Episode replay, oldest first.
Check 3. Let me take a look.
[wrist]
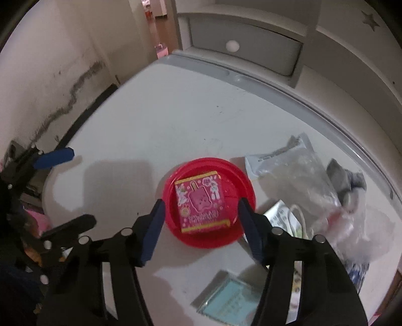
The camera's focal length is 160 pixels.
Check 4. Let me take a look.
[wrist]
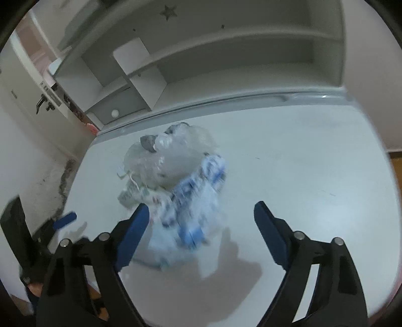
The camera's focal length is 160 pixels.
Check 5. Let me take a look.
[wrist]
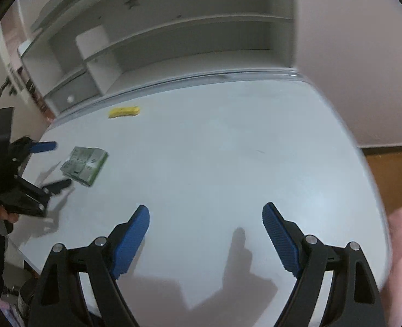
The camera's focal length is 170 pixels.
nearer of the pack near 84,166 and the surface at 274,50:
The pack near 84,166
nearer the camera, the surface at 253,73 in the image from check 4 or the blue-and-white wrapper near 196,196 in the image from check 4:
The blue-and-white wrapper near 196,196 in the image from check 4
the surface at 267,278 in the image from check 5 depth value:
11cm
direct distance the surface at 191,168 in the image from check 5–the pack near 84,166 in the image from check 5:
17cm
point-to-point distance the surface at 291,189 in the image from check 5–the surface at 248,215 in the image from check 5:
5cm
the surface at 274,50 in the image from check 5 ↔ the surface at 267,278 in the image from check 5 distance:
47cm
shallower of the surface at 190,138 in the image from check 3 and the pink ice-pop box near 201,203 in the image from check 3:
The pink ice-pop box near 201,203 in the image from check 3
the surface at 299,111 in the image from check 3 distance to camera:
20cm
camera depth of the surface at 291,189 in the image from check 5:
16cm
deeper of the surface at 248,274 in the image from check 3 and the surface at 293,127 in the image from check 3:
The surface at 293,127 in the image from check 3
